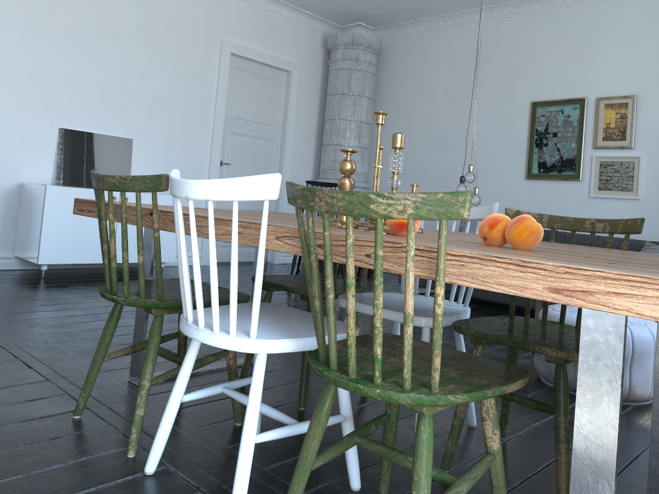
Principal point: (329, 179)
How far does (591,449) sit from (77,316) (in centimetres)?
297

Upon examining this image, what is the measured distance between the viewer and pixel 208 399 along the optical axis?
2152 millimetres

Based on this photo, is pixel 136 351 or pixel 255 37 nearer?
pixel 136 351

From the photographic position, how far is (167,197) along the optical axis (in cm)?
515

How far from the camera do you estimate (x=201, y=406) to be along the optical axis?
2075 mm

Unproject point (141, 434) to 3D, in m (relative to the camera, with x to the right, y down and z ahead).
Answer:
(-0.60, 0.81, 1.80)

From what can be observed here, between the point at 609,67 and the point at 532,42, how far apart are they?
2.81 ft

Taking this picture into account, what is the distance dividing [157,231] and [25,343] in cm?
146

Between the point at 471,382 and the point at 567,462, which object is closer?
the point at 471,382

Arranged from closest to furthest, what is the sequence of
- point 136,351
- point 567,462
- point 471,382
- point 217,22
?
point 471,382 → point 567,462 → point 136,351 → point 217,22

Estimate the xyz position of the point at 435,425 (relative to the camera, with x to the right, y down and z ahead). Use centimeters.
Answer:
(39, 91, 210)

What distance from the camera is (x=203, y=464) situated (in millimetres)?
1624

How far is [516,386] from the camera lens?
1192mm

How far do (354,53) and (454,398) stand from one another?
6207 millimetres

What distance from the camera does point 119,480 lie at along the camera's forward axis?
4.95 feet

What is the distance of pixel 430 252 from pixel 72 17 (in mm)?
4926

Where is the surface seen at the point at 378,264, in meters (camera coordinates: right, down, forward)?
(0.09, 0.16, 1.07)

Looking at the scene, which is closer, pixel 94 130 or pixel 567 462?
pixel 567 462

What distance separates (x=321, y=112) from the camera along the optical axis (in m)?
7.37

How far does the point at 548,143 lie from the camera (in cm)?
576

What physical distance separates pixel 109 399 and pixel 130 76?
3991 millimetres

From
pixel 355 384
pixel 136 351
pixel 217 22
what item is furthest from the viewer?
pixel 217 22

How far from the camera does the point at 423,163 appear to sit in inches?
267
